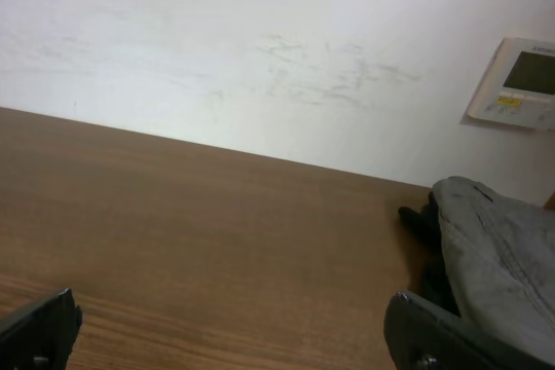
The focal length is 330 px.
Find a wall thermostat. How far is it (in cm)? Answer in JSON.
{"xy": [518, 98], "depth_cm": 53.9}
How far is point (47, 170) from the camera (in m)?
0.45
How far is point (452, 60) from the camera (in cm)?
52.5
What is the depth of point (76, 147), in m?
0.52
